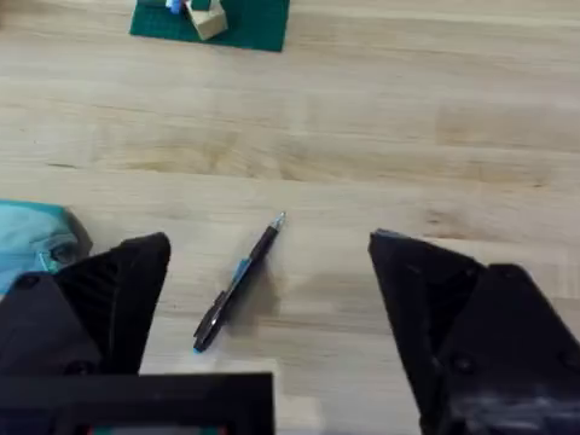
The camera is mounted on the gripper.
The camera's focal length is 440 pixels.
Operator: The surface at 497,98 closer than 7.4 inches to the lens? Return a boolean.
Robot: false
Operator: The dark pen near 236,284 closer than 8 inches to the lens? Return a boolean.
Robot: false
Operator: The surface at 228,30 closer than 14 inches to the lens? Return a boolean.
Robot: false
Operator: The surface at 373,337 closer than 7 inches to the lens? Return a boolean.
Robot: false
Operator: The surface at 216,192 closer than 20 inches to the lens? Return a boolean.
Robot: true
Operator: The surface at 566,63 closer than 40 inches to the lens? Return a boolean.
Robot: true
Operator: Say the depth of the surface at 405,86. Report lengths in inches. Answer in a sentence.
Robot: That's 17.4 inches.
